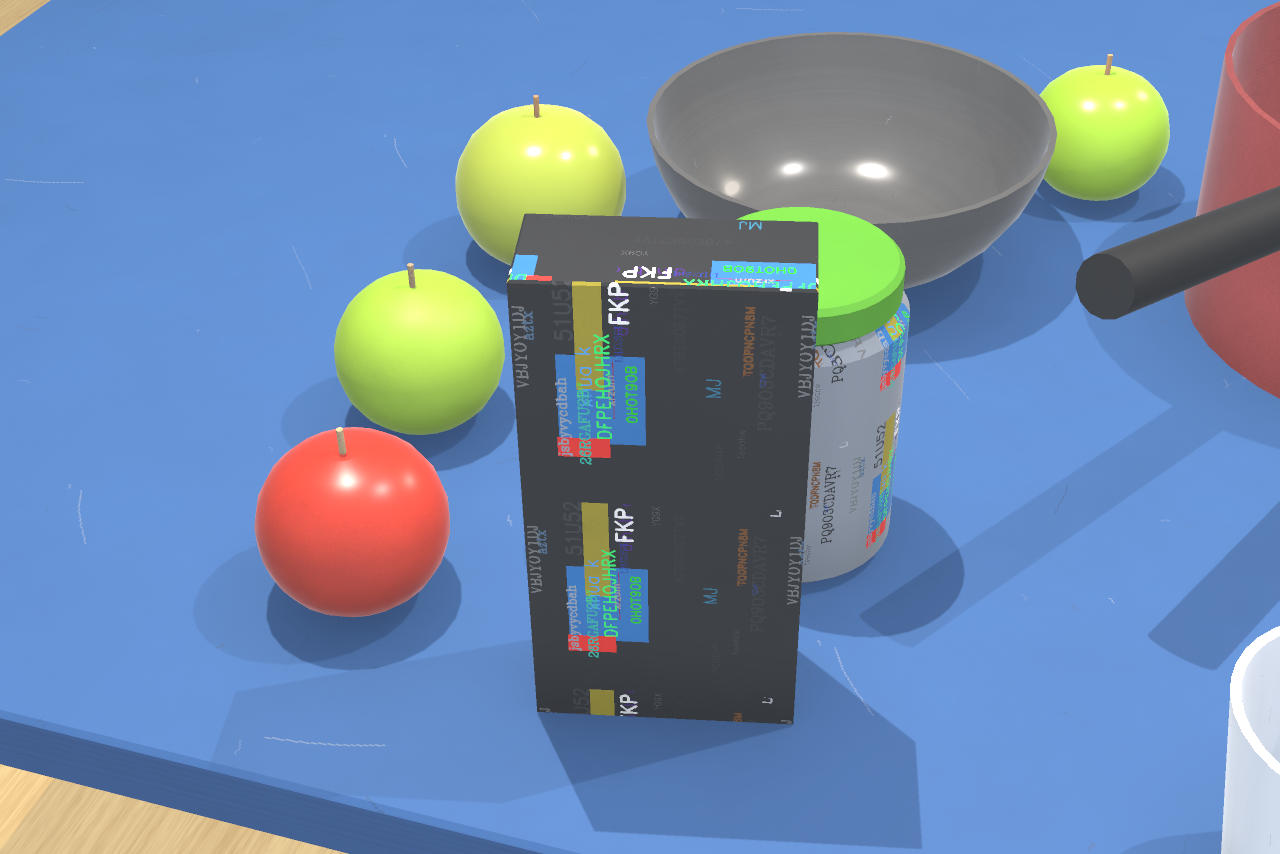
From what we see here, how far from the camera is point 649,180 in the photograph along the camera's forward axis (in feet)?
2.907

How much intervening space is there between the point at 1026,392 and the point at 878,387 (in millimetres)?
166

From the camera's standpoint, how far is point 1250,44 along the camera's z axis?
767 mm

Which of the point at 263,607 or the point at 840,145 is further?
the point at 840,145

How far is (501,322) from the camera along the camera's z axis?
30.91 inches

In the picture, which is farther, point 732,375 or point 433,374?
point 433,374

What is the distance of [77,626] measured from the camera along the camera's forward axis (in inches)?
24.88

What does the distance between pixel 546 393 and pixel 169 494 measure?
24.4 centimetres

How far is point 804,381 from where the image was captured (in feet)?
1.642

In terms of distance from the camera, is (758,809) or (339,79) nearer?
(758,809)

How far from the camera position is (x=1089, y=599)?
0.636 meters

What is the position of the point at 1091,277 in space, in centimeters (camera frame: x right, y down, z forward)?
(14.6, -4.8, 55.9)

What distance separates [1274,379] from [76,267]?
0.549m

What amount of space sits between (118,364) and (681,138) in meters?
0.282

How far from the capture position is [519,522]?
67.5cm

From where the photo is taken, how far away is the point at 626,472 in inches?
20.73

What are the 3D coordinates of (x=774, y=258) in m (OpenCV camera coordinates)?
(0.038, -0.048, 0.495)
